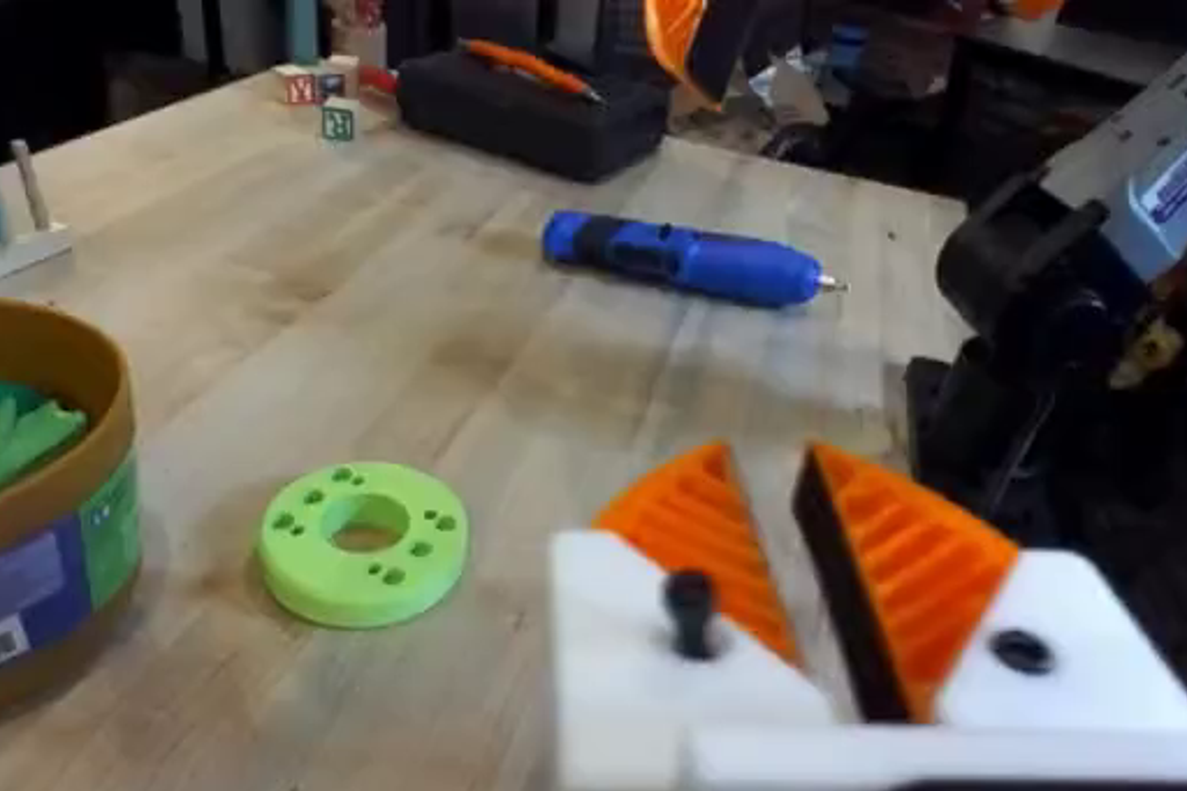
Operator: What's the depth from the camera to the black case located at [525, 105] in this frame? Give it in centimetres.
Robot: 77.2 cm
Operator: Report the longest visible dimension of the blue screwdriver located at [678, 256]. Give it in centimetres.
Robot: 24.0 cm
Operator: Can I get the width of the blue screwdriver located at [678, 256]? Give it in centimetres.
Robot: 4.7 cm
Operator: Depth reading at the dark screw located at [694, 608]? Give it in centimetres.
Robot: 10.7 cm
